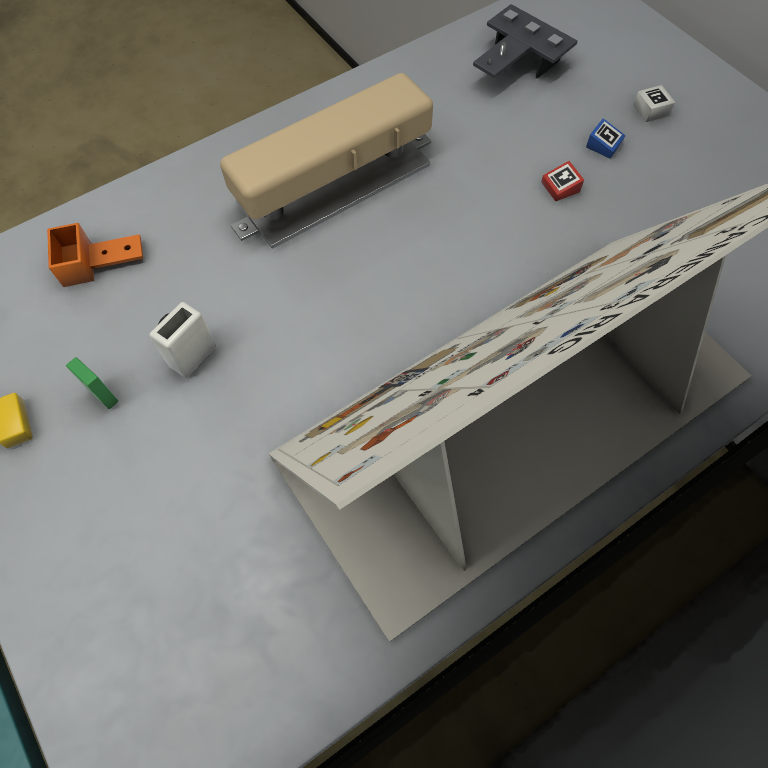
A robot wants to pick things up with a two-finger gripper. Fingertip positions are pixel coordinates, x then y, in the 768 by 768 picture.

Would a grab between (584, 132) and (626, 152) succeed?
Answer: Yes

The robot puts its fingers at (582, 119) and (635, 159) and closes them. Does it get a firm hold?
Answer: Yes

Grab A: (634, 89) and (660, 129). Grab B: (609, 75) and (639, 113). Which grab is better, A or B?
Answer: A

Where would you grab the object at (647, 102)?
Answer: [[637, 86], [660, 132]]

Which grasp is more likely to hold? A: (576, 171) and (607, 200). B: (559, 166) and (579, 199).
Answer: B

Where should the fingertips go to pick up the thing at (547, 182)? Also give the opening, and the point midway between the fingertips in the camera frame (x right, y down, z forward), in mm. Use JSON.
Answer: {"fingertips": [[536, 195], [584, 173]], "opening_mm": 65, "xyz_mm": [198, -222, 739]}

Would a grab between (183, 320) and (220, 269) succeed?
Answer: No

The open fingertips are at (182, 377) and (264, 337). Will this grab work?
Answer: No

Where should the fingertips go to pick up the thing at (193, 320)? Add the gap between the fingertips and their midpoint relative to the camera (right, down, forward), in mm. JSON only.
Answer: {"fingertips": [[165, 370], [205, 315]], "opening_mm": 66, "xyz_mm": [-186, -39, 621]}

